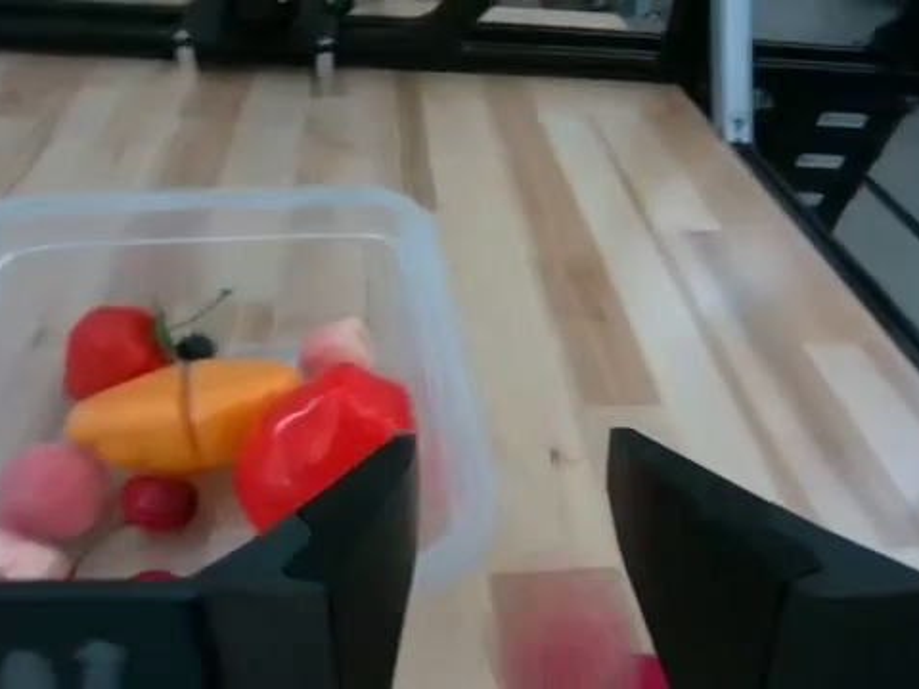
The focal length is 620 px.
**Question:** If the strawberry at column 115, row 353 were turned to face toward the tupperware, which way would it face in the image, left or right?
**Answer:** right

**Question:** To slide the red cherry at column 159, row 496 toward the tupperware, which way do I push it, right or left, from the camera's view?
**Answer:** right

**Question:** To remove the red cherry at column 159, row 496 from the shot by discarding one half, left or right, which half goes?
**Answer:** left

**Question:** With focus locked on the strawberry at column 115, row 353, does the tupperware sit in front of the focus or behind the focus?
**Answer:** behind the focus

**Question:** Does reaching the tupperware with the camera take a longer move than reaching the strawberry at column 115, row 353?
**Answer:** yes

